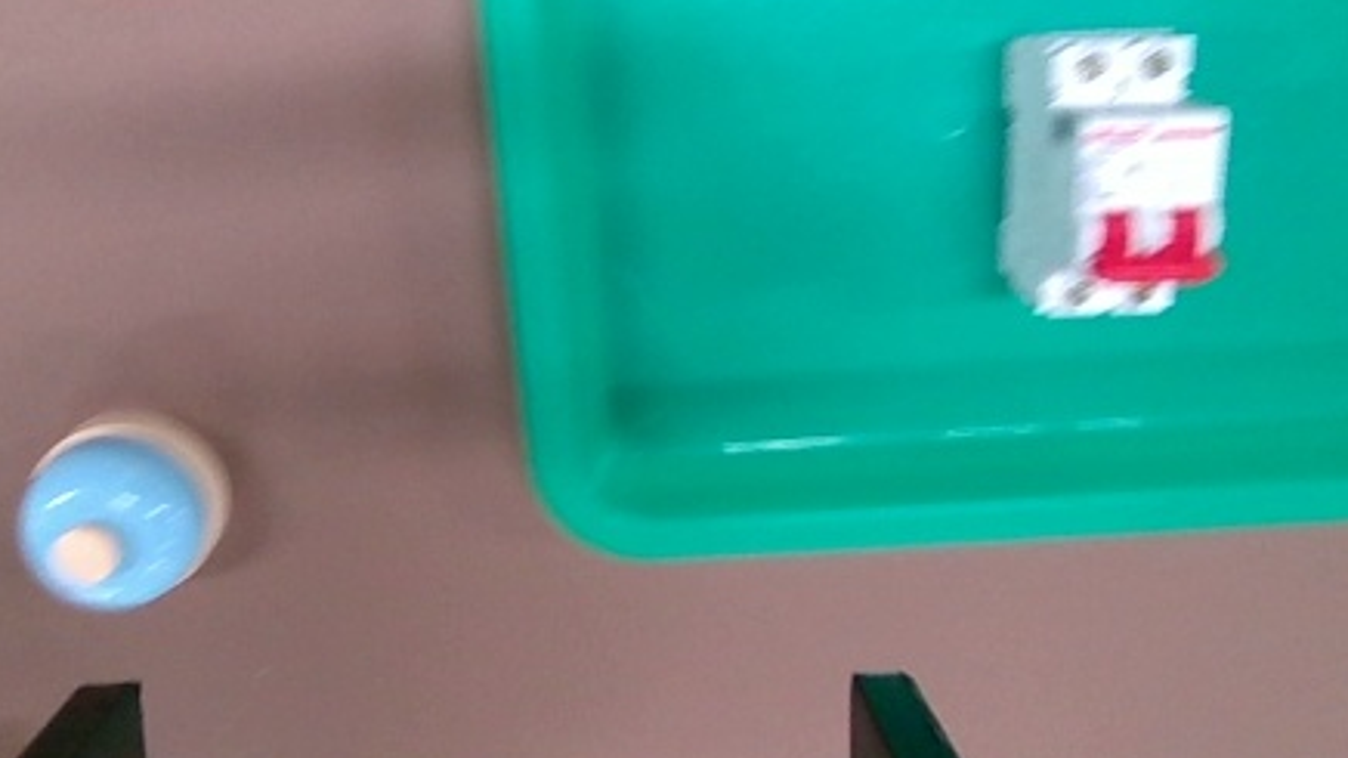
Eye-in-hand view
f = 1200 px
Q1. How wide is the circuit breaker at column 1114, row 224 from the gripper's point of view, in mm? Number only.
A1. 61

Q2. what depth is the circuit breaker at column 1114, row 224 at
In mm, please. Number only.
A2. 309

